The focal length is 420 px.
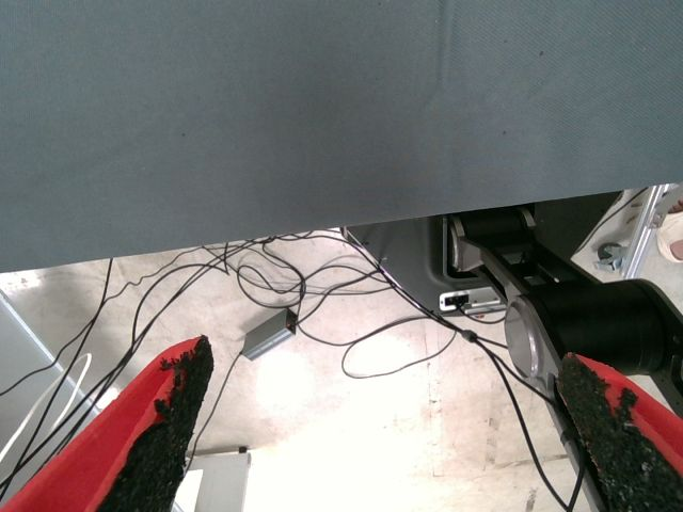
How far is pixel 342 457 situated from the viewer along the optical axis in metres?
1.854

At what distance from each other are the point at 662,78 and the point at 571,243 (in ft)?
2.656

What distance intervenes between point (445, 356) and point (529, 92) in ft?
4.630

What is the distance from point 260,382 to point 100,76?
1.483m

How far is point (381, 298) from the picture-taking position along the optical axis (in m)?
1.339

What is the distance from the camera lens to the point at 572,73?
0.191 meters

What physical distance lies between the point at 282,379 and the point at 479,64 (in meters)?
1.484

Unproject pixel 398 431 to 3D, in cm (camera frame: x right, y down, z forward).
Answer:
(21.2, 72.9, 176.2)

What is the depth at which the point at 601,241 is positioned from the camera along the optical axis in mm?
1267

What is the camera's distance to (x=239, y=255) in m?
1.228

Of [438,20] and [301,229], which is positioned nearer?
[438,20]

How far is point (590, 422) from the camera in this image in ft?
0.279

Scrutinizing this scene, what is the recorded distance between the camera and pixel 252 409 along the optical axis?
1630 mm

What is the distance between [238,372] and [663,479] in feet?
5.107

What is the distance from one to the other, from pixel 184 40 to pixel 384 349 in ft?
4.521

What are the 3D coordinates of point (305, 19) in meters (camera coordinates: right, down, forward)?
(-0.018, -0.100, 0.172)

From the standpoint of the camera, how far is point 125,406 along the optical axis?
7.1cm

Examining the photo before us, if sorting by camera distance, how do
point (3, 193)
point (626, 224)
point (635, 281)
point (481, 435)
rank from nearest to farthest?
point (3, 193)
point (635, 281)
point (626, 224)
point (481, 435)

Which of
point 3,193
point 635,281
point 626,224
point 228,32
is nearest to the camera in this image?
point 228,32

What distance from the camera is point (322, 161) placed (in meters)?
0.208

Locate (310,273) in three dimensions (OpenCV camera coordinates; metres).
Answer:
(-0.119, 0.040, 1.274)

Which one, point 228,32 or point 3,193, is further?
point 3,193
